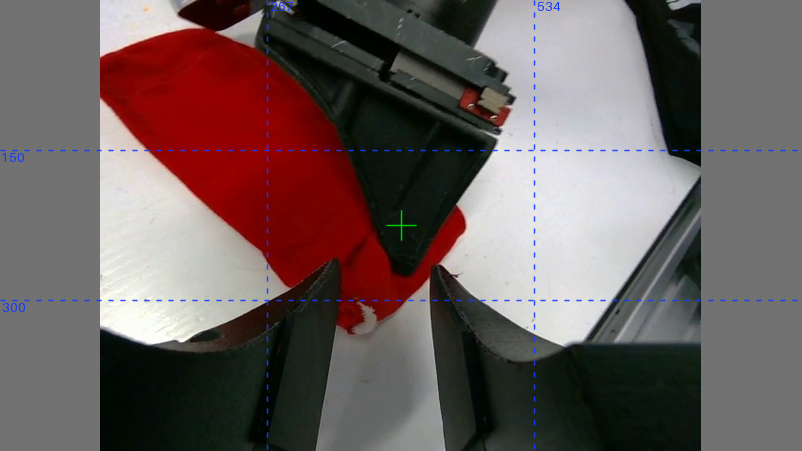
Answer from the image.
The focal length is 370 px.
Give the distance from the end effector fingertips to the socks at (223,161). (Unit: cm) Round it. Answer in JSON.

{"result_cm": 10}

